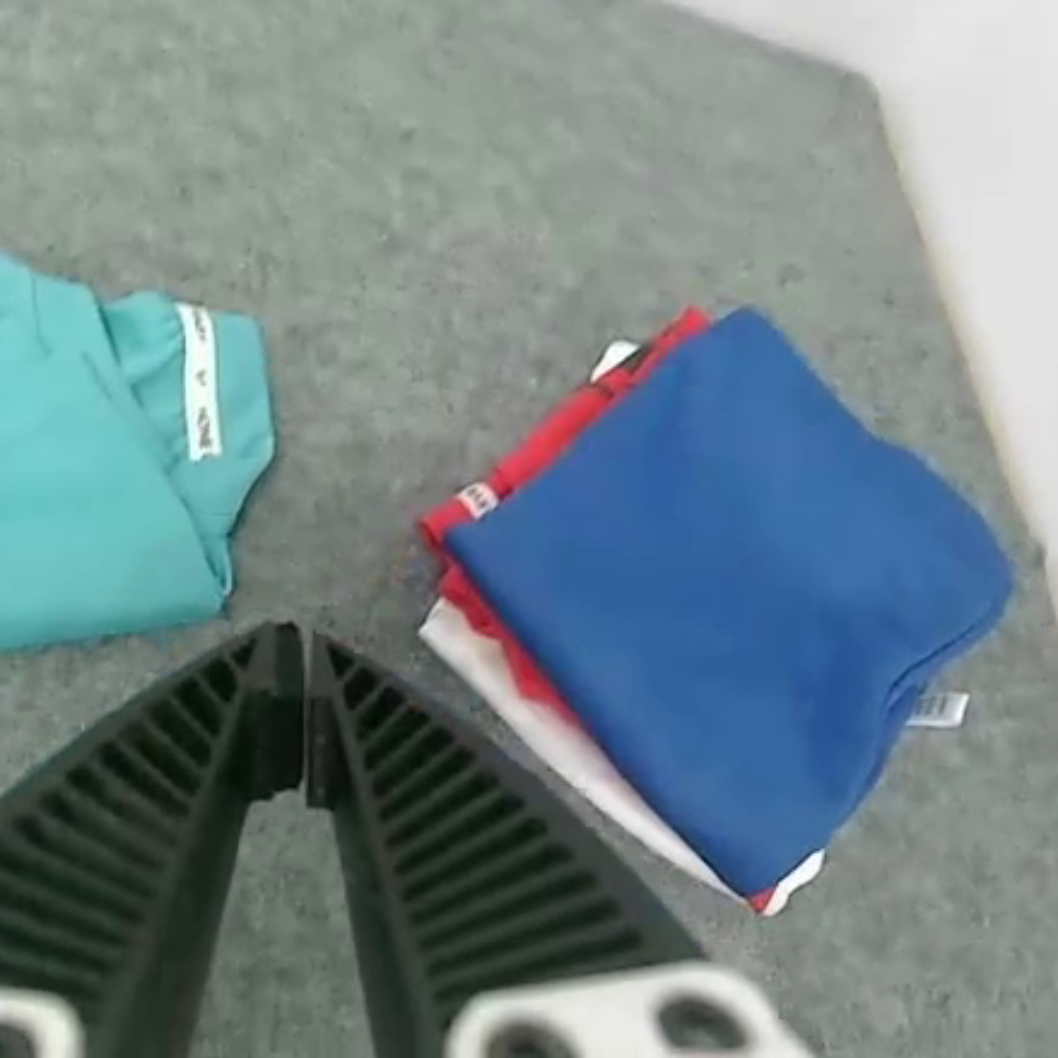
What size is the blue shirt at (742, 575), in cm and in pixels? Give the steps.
True span ≈ 13.6 cm
Edges: (605, 413), (889, 748)
Span in the image = √((889 - 605)² + (748 - 413)²) = 439 px
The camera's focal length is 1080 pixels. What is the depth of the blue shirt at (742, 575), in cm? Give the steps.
Distance from the camera = focal length × true span / span in the image = 1080 × 13.6 / 439 = 33.5 cm
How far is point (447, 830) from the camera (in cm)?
9.6
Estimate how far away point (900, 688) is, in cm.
34.5
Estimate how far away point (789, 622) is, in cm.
35.0
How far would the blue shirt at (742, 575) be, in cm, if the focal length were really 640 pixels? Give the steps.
Distance from the camera = focal length × true span / span in the image = 640 × 13.6 / 439 = 19.8 cm
